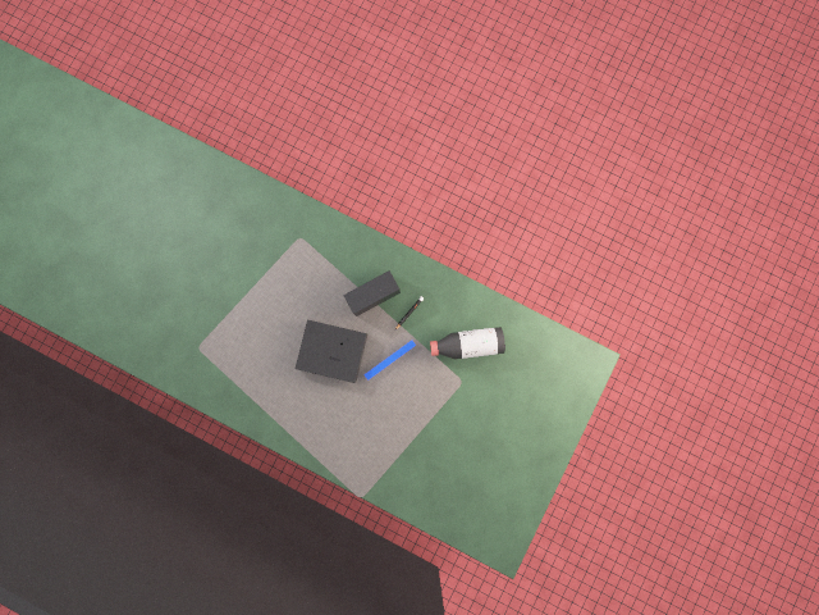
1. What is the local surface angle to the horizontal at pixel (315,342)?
0 deg
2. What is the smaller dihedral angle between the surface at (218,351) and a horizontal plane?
0 deg
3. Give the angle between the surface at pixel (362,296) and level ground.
0 deg
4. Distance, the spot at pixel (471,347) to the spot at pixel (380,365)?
19.3 cm
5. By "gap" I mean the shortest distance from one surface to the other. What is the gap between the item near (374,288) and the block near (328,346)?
3.1 cm
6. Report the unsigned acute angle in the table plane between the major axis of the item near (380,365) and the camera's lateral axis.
36 deg
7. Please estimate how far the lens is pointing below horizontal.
84 deg
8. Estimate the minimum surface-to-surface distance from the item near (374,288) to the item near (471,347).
12.1 cm
